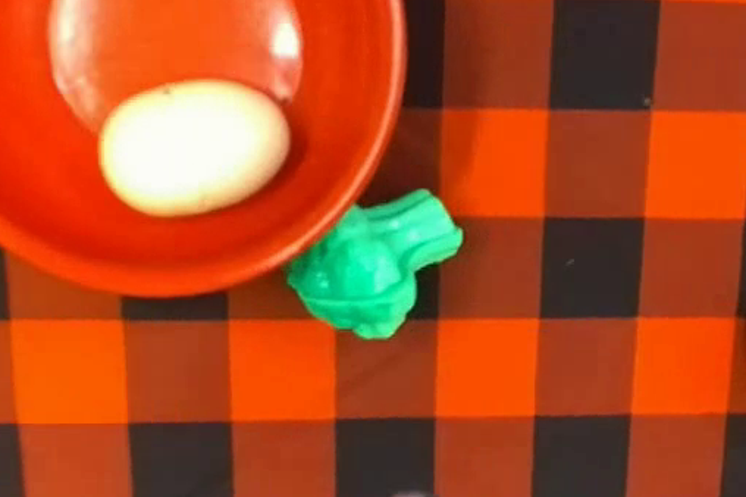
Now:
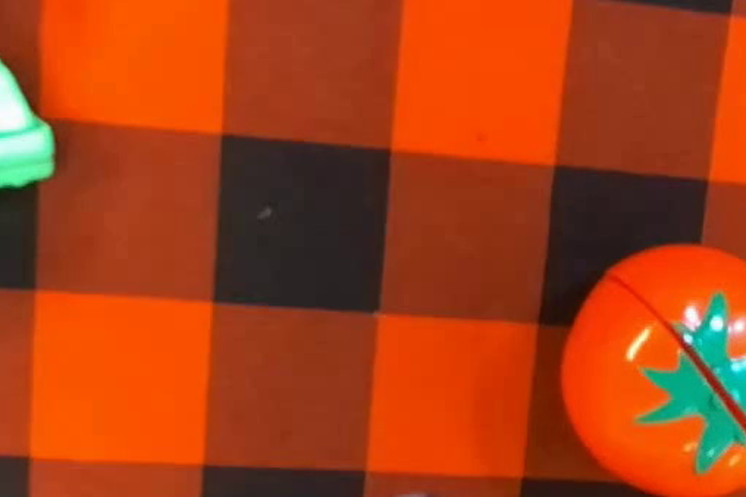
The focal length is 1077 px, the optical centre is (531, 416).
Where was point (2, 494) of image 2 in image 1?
[422, 440]
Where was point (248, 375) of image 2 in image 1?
[561, 360]
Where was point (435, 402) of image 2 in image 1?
[673, 369]
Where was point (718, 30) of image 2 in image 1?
out of view
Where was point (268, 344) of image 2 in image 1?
[572, 341]
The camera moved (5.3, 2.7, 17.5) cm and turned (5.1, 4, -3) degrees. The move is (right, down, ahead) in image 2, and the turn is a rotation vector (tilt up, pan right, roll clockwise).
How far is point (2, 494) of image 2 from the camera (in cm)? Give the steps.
In image 1: (422, 440)
Lens distortion: small
Without the rotation = (422, 440) rotated by (-5.1, -4, 3) degrees = (341, 529)
Parallax in x = 341 - 2 = 339 px
Pixels from centre = 341 - 531 = -190 px
Depth = (focal length * move right - pixels from centre * move ahead) / parallax = (1077 * 5.3 - (-190) * 17.5) / 339 = (5708.1 - (-3325)) / 339 = 9033.1 / 339 = 26.6 cm
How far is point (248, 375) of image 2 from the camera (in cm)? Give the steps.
In image 1: (561, 360)
Lens distortion: small
Without the rotation = (561, 360) rotated by (-5.1, -4, 3) degrees = (486, 456)
Parallax in x = 486 - 248 = 238 px
Pixels from centre = 486 - 531 = -45 px
Depth = (focal length * move right - pixels from centre * move ahead) / parallax = (1077 * 5.3 - (-45) * 17.5) / 238 = (5708.1 - (-787.5)) / 238 = 6495.6 / 238 = 27.3 cm
